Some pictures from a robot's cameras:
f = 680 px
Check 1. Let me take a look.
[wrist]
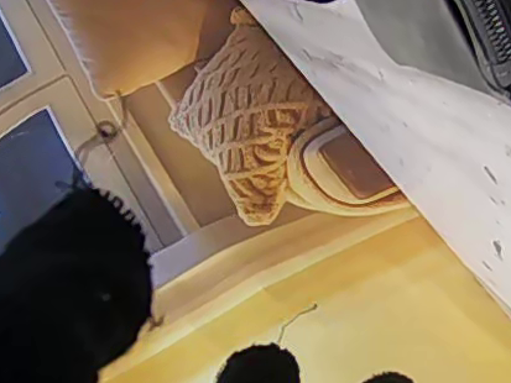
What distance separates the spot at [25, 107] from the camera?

About 82.2 centimeters.

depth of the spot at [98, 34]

About 86.5 centimeters.

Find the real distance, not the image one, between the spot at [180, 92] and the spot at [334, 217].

About 24.6 centimeters.

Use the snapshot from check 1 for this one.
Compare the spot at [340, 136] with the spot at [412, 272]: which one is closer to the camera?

The spot at [412, 272].

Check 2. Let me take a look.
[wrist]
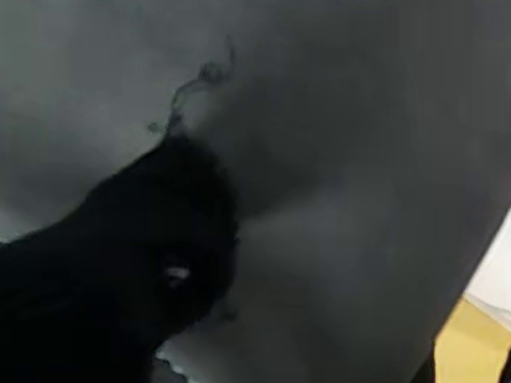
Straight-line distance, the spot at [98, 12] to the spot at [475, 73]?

About 6.9 centimeters.

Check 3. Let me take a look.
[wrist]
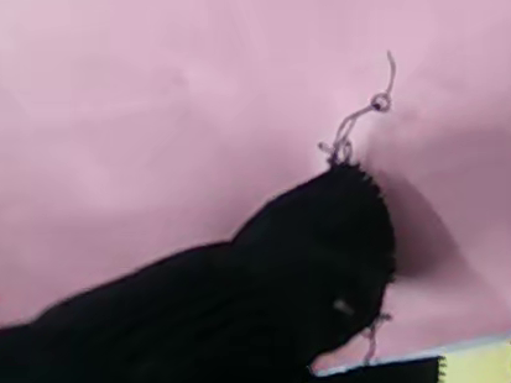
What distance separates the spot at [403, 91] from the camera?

About 12.9 centimeters.

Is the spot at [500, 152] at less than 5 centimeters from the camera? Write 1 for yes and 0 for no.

0

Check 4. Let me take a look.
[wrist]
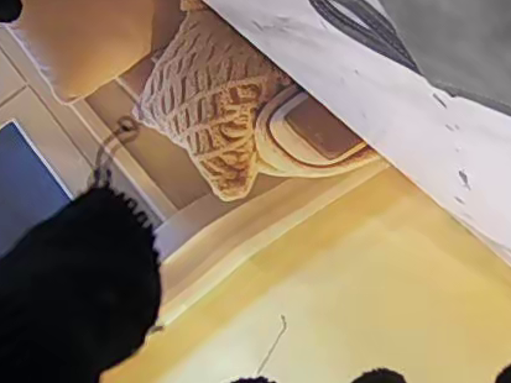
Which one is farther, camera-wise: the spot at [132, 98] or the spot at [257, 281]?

The spot at [132, 98].

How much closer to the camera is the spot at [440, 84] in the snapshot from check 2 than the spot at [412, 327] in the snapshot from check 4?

42.8 centimeters.

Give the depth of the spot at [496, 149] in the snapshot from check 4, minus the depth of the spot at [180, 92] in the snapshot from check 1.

-39.7 centimeters.

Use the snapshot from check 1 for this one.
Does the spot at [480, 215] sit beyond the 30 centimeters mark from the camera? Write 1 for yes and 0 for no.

1

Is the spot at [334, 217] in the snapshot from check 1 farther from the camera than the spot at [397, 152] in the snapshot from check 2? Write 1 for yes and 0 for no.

1

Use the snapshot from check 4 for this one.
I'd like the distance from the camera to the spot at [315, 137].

About 69.4 centimeters.

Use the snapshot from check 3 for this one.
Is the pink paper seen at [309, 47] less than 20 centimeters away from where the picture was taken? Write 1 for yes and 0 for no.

1

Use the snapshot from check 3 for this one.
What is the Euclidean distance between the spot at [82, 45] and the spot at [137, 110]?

About 2.0 centimeters.

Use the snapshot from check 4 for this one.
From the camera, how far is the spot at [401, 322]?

About 55.9 centimeters.

